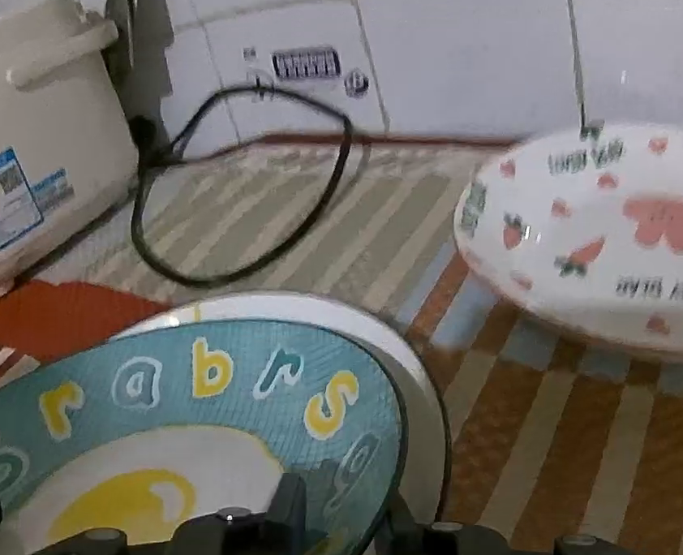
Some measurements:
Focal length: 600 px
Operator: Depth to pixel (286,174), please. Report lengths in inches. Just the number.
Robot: 17.9
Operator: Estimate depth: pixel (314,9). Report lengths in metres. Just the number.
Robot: 0.428
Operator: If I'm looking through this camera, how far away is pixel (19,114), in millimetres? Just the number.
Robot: 404
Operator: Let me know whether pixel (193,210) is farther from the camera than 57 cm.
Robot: no
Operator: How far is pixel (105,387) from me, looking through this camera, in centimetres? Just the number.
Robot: 22.7
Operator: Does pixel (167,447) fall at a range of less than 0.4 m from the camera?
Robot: yes
